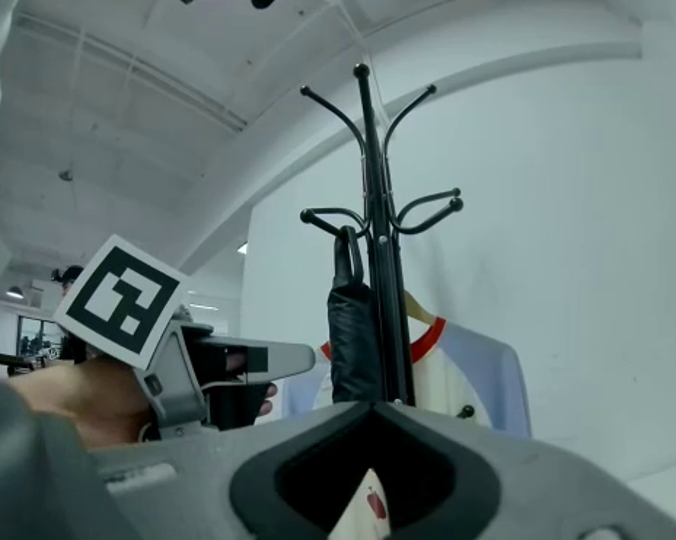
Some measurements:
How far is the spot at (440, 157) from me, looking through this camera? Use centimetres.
The depth is 71.4 centimetres.

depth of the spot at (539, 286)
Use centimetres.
Looks like 41.0 centimetres.

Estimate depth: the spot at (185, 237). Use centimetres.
Its depth is about 288.6 centimetres.

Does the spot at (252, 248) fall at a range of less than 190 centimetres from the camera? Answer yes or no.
Yes

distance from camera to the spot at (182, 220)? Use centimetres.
334.6 centimetres from the camera.

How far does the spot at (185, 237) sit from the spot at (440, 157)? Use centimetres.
Close to 332.8 centimetres.

